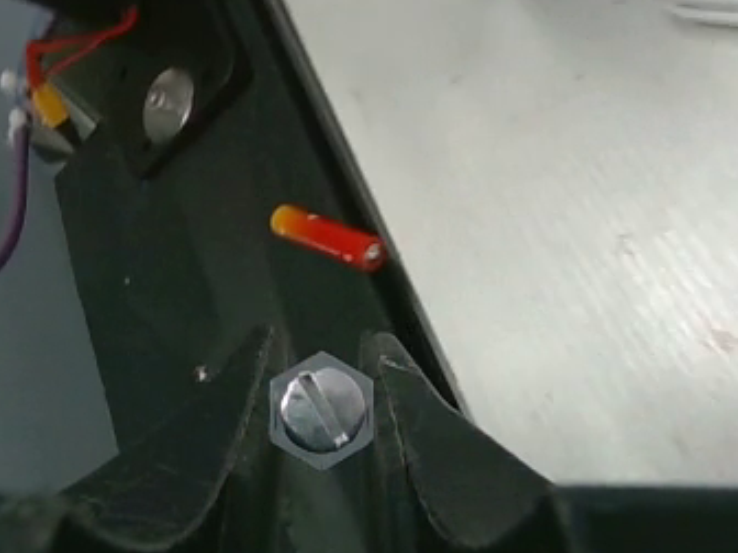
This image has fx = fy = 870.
1. Camera-wise, the surface at 143,446 or the surface at 361,152, which is closer? Format: JSON
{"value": "surface at 143,446"}
2. How much is the distance from the surface at 361,152 to the surface at 288,266 (cm)? Format: JSON
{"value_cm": 4.4}
3. What's the camera's distance to the surface at 312,479 (cm)? Format: JSON
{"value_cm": 26.2}
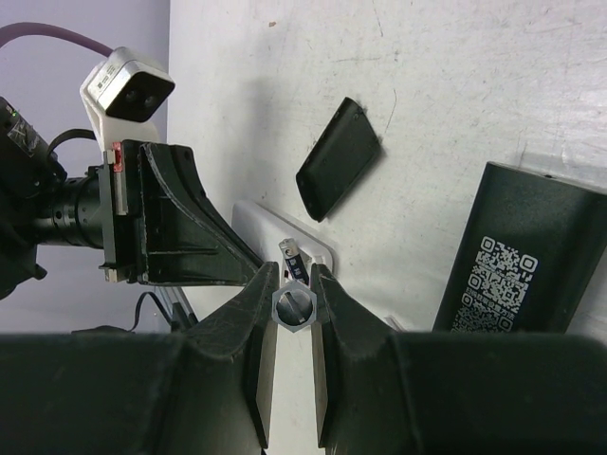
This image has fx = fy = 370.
4. Camera-wise, the surface at 274,96 or the surface at 571,97, which is closer? Format: JSON
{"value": "surface at 571,97"}
5. How much is the distance from the surface at 85,200 to the surface at 604,308 (cm)? Format: JSON
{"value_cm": 29.5}
6. What's the camera's distance to the surface at 488,271 (cm)? Format: JSON
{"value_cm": 11.9}
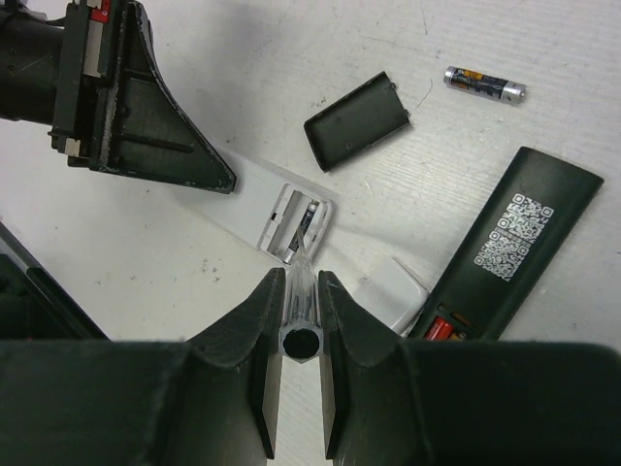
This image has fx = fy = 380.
7. How much is the distance from the surface at 507,210 to the surface at 222,331 (cm)? Format: JSON
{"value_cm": 16.0}
8. What's the camera's distance to the surface at 507,210 (cm)? Format: JSON
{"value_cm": 18.8}
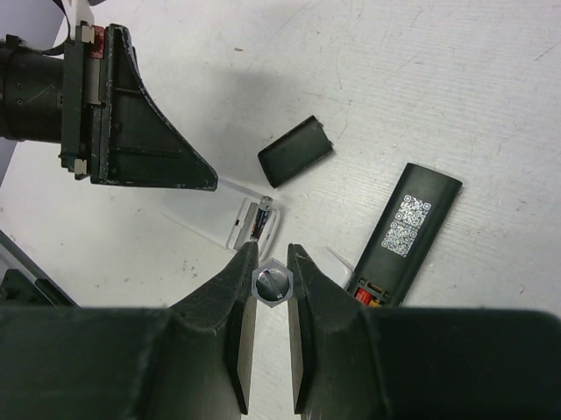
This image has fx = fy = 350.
9. How much is the distance from the surface at 124,276 to the surface at 230,141 (cm)? Format: JSON
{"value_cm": 19.5}
10. What's the camera's distance to the surface at 102,122 (cm)? Format: JSON
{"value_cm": 21.8}
